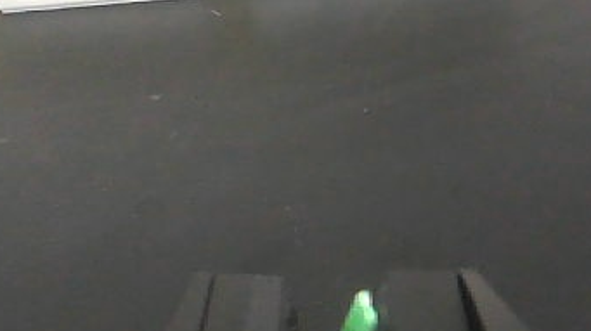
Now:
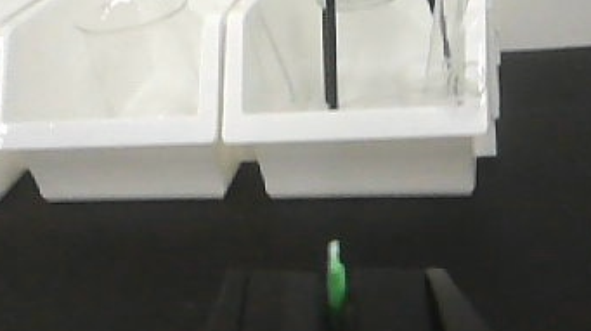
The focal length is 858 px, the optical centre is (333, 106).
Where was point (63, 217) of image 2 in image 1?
[21, 26]
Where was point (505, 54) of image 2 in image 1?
out of view
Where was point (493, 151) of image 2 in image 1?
out of view
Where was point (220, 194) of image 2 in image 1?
out of view
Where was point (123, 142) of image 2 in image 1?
out of view
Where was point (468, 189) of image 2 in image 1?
out of view
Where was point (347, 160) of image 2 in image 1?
out of view
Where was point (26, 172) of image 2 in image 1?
out of view
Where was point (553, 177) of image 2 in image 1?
out of view
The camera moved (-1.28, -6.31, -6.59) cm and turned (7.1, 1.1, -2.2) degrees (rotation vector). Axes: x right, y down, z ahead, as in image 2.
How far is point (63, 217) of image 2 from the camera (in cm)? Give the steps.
Same point in image 1: (21, 26)
Lens distortion: small
With the camera's turn undone = (21, 26) rotated by (-7.1, -1.1, 2.2) degrees = (5, 120)
Shift in y = 120 - 217 = -97 px
Pixels from centre = 120 - 106 = 14 px
Depth = (focal length * move down - pixels from centre * move ahead) / shift = (858 * (-6.31) - 14 * (-6.59)) / (-97) = (-5413.98 - (-92.26)) / (-97) = -5321.72 / (-97) = 54.9 cm
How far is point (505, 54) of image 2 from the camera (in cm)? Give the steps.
Same point in image 1: out of view, so can't triangulate
Depth by eye: about 68.0 cm
